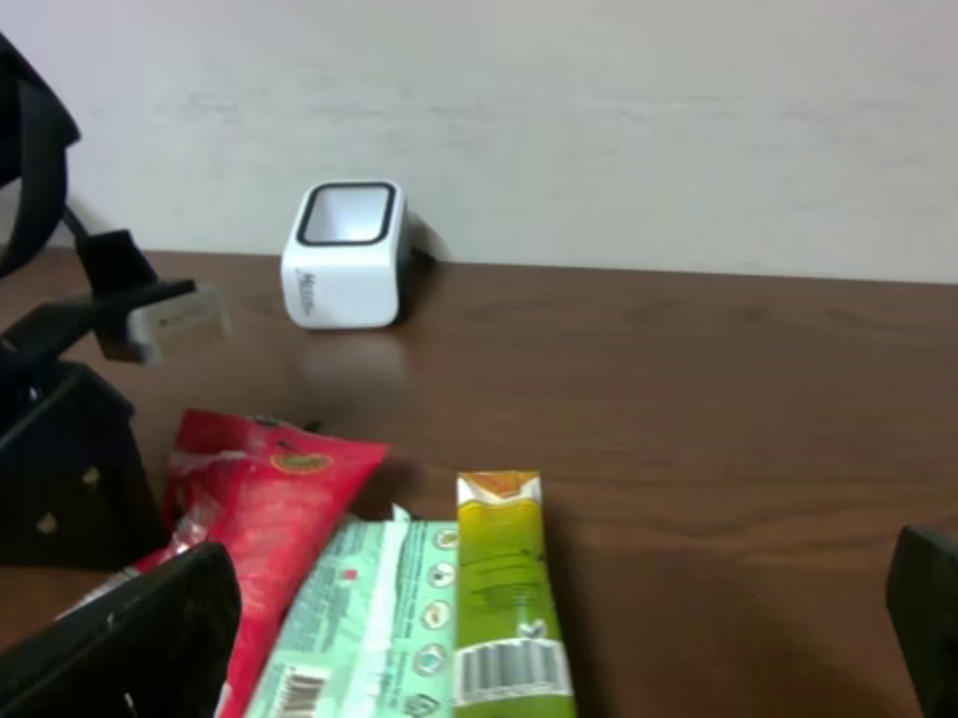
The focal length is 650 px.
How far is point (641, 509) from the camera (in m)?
0.342
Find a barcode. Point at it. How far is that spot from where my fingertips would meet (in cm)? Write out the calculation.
Where the fingertips would meet: at (549, 593), depth ≈ 9.5 cm
Barcode: at (505, 669), depth ≈ 20.1 cm
Ahead = object depth - fingertip depth = 20.1 - 9.5 = 10.6 cm
Right of the fingertips ≈ -1.4 cm
Down from the fingertips ≈ 6.3 cm
Total distance = sqrt(ahead^2 + right^2 + down^2) = sqrt(10.6^2 + (-1.4)^2 + 6.3^2) = 12.4 cm
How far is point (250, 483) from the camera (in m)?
0.302
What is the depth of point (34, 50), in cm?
57.6
